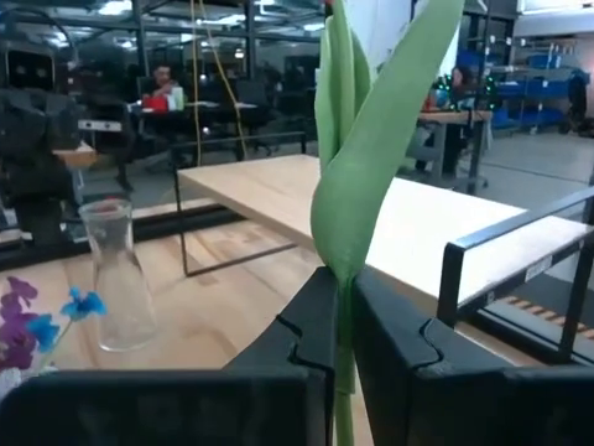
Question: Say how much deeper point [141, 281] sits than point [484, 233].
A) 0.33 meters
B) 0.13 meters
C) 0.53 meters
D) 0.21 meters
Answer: D

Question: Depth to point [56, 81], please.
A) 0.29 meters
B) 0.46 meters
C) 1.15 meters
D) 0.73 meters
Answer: B

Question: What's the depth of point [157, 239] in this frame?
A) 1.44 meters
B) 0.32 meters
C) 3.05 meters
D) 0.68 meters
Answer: D

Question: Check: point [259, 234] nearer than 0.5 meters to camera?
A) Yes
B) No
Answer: B

